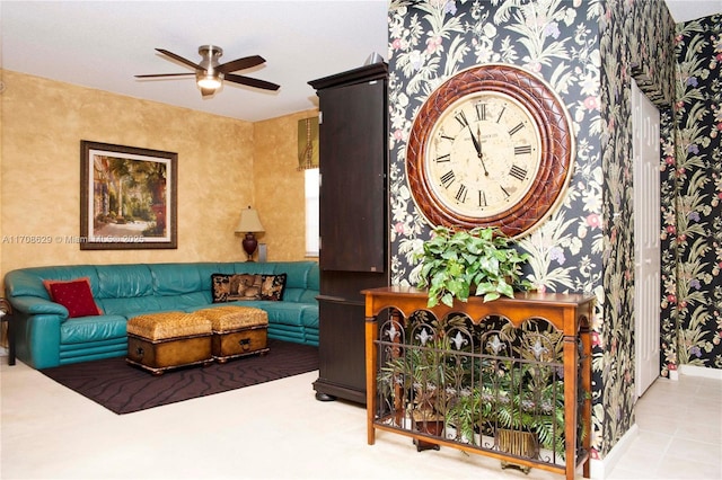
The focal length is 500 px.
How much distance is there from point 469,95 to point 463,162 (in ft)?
1.25

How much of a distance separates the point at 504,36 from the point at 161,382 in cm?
358

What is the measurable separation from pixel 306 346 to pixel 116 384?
2.05 m

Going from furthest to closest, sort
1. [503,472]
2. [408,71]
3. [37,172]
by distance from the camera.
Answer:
[37,172] → [408,71] → [503,472]

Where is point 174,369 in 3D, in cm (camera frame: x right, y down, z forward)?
(-165, 114, 444)

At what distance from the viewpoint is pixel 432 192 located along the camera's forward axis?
3012 millimetres

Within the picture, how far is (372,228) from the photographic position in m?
3.34

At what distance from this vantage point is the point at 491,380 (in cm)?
270

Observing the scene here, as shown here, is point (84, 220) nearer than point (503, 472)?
No

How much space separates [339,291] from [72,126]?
4058mm

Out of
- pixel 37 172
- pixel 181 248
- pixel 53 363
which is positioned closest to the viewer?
pixel 53 363

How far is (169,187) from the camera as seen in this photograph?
653cm

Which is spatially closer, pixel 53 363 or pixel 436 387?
pixel 436 387

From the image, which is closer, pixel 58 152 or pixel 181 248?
pixel 58 152

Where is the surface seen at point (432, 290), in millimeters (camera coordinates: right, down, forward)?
(351, 246, 2467)

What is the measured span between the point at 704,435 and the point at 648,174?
6.41ft

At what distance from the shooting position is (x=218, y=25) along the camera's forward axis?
4.13m

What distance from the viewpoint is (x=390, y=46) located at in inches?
128

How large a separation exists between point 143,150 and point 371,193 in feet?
13.4

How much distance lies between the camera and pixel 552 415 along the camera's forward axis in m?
2.36

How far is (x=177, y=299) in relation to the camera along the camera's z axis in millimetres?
6141

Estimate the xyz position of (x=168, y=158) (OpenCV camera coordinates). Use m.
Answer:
(-2.49, -1.06, 6.51)

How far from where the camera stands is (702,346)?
428 cm
